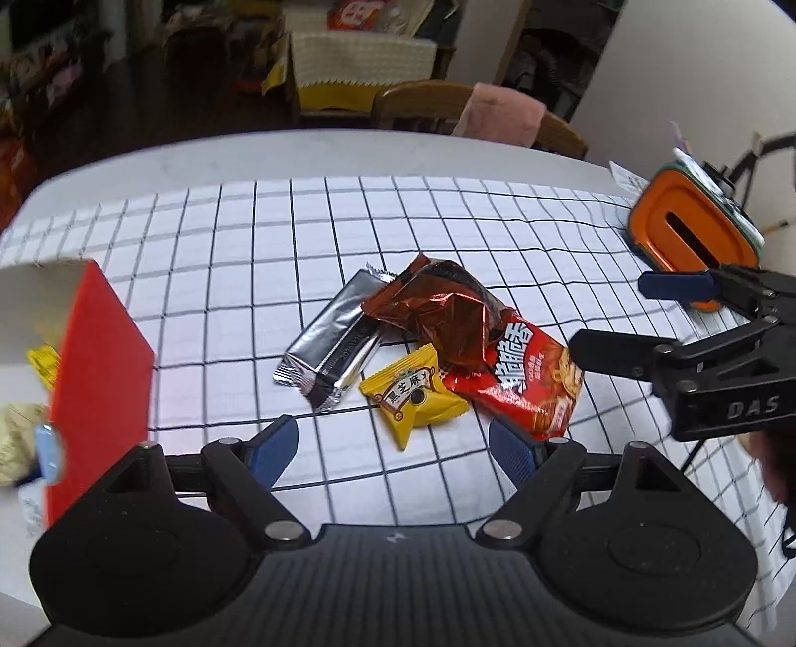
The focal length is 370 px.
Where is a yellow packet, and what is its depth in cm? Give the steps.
Pixel: (410, 391)
Endpoints: (394, 363), (431, 423)
Apparent span = √((431 − 394)² + (423 − 363)²) = 70 px
Physical span ≈ 4.8 cm
Depth = focal length × physical span / apparent span = 370 × 4.8 / 70 = 25.4 cm
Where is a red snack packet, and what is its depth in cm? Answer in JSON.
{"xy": [532, 382], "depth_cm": 25.1}
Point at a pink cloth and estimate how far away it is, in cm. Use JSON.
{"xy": [504, 115], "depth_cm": 60.0}
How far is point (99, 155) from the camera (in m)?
1.416
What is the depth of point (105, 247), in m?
0.278
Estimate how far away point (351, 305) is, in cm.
26.8
